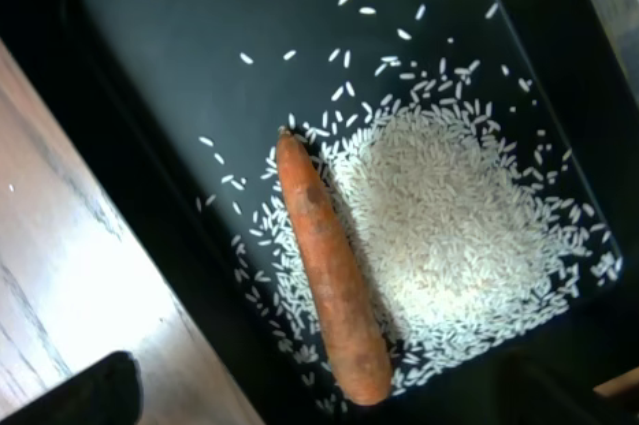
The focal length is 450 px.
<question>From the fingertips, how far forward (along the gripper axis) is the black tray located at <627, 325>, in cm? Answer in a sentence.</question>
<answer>Counting only the direction the gripper points, the black tray located at <627, 325> is ahead of the jaw tips by 8.6 centimetres.</answer>
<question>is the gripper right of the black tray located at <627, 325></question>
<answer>no</answer>
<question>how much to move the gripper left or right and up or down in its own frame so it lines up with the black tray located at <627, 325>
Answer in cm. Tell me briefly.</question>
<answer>The gripper should go 14.2 centimetres right and 5.9 centimetres down.</answer>
